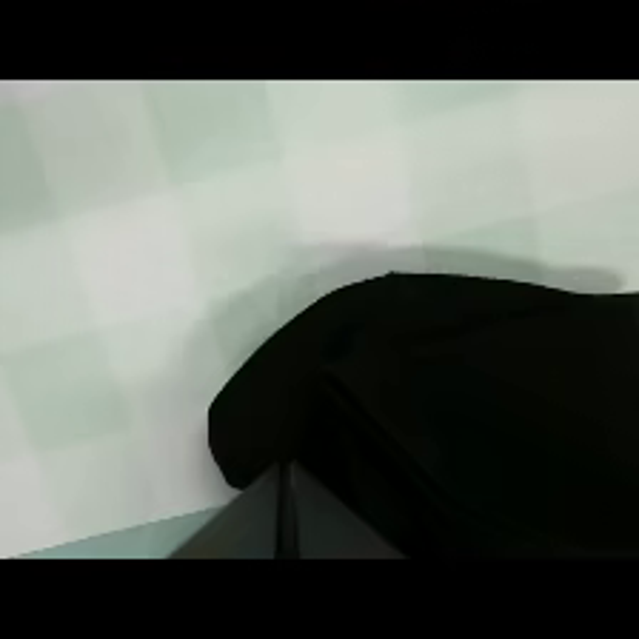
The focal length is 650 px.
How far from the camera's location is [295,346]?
244 millimetres

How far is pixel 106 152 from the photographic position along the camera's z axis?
237mm

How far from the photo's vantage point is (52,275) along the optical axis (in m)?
0.249

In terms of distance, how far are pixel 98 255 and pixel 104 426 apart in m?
0.070

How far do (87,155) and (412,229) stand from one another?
0.402 ft

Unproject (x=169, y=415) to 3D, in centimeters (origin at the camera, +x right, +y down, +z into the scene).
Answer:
(-4.4, 2.4, 26.5)

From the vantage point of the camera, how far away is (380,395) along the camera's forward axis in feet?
0.792

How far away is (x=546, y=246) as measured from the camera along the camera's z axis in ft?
0.816

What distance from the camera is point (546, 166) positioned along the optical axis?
0.790 ft

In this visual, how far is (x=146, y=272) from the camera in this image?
249mm

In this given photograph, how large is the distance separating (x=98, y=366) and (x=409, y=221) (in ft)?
0.437

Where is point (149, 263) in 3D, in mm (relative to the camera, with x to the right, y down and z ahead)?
(-48, -35, 248)

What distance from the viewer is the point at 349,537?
140mm

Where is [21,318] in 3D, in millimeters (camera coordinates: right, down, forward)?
(-99, -14, 253)

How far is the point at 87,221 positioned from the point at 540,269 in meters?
0.173

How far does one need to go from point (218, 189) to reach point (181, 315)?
50 mm

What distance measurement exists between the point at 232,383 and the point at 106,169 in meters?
0.091

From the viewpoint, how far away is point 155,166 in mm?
238
